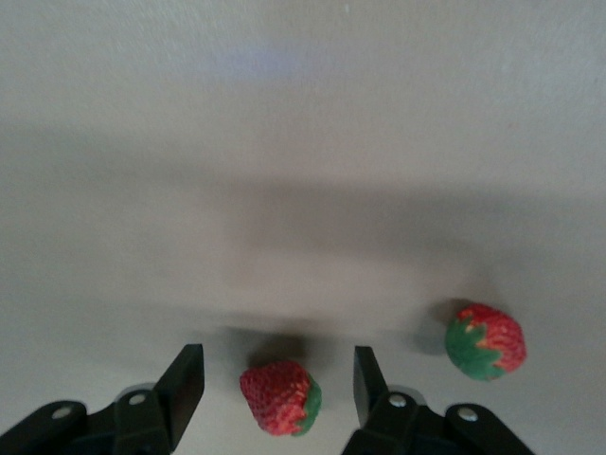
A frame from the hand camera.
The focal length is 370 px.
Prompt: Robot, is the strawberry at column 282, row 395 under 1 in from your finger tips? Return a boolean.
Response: True

